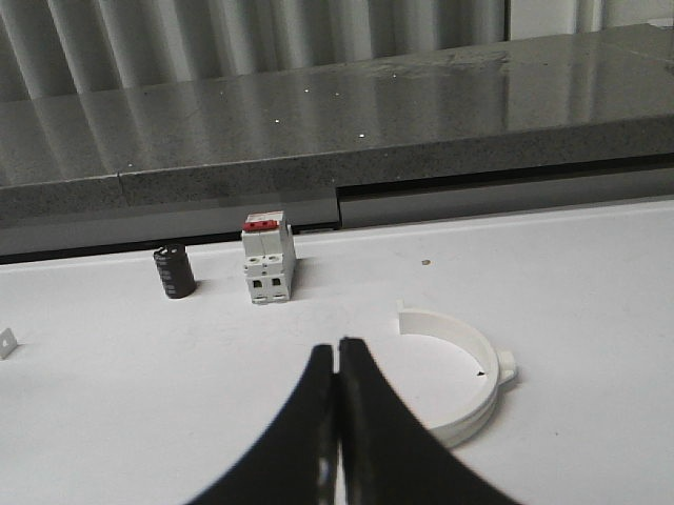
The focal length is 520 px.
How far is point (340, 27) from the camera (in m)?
1.014
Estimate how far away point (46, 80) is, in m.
1.081
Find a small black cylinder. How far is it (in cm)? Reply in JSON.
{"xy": [172, 260], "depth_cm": 48.9}
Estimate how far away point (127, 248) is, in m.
0.612
